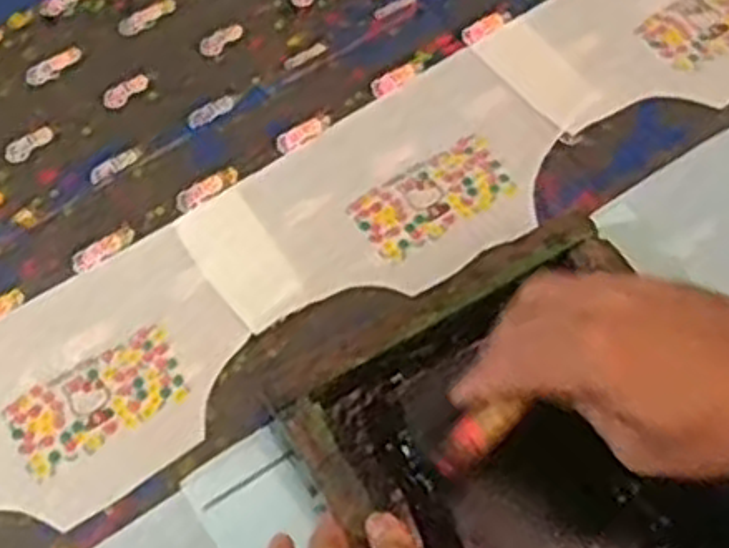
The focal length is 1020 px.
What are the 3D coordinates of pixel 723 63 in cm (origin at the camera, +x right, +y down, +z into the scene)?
(24.3, -14.3, 69.4)

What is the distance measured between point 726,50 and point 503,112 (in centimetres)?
16.3

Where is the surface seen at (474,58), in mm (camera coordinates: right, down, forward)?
(75, -147, 693)

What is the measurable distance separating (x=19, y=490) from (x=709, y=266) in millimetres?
418

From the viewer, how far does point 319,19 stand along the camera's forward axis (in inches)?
28.14

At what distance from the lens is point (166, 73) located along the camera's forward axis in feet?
2.300

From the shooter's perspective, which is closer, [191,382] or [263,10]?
[191,382]

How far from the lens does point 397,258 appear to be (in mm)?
629

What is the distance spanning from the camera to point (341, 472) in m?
0.531

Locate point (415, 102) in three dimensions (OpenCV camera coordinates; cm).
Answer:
(3.5, -11.6, 68.2)

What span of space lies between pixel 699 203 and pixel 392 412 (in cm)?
23.3

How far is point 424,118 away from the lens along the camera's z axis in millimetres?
677

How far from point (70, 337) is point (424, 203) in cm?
23.2

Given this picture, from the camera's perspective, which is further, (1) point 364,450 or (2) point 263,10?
(2) point 263,10

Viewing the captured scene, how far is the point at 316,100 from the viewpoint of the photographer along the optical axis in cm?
68.5

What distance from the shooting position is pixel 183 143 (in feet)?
2.216

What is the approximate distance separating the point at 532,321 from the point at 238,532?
203 mm

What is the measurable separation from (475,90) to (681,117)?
0.444 feet

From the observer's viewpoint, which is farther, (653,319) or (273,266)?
(273,266)

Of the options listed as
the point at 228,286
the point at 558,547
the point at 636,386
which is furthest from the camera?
the point at 228,286

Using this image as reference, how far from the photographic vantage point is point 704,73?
68.9 cm

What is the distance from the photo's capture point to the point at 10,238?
0.646 meters

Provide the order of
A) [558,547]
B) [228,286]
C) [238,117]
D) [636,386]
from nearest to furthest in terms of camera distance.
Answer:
[636,386] → [558,547] → [228,286] → [238,117]
